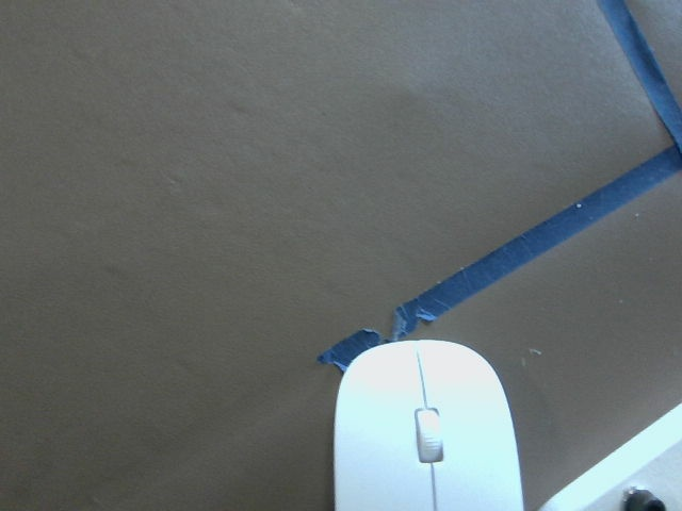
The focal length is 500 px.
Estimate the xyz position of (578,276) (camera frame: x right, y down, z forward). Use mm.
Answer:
(85, 6, 179)

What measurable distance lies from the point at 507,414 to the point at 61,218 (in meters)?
0.150

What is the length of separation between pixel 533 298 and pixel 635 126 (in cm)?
7.7

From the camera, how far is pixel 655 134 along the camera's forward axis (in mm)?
186

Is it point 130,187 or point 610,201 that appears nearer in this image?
point 130,187

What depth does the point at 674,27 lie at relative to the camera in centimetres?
18.9

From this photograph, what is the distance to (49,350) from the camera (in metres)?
0.155

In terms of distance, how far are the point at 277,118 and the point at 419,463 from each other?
0.384 feet

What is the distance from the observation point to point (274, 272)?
0.543 ft

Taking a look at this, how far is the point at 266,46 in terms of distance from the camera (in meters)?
0.170

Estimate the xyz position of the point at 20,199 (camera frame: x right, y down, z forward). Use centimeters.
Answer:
(-10.2, -1.9, 15.7)

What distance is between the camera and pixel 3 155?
15.7 cm

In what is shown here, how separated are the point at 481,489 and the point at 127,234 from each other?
131 mm

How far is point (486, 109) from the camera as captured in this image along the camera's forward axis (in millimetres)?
178

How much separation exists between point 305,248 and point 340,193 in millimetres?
23

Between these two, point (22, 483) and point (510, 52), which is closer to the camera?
point (22, 483)

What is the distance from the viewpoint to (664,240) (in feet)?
0.603

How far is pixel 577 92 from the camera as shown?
0.601 ft

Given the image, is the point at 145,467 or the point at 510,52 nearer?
the point at 145,467

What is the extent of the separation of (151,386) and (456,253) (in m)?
0.111

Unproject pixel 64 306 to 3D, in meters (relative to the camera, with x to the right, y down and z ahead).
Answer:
(-0.088, 0.015, 0.157)
